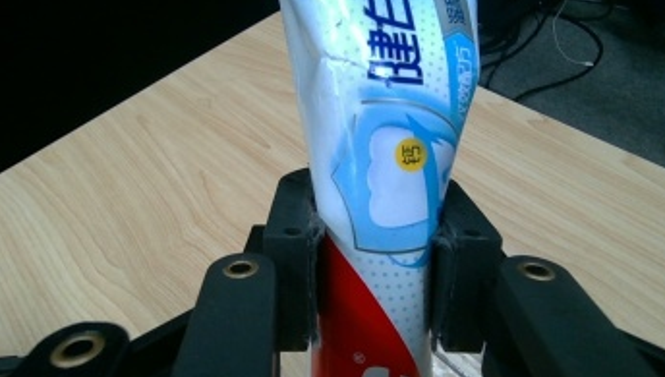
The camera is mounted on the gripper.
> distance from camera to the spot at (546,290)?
6.8 cm
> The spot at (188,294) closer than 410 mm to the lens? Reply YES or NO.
YES
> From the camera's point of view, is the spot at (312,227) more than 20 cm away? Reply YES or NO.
NO
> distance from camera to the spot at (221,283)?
6.9 cm
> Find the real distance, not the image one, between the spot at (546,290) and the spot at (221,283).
5.3 cm
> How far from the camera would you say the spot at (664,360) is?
6.4 cm
